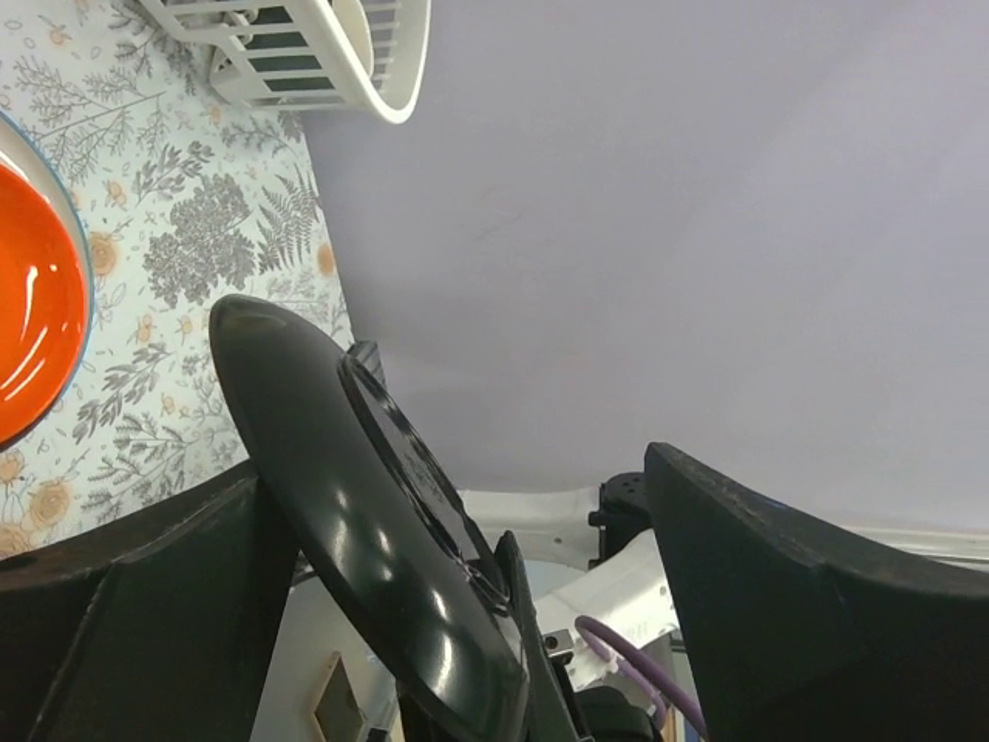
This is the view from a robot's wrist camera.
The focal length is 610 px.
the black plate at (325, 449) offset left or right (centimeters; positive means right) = -2.8
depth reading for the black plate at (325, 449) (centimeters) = 11.4
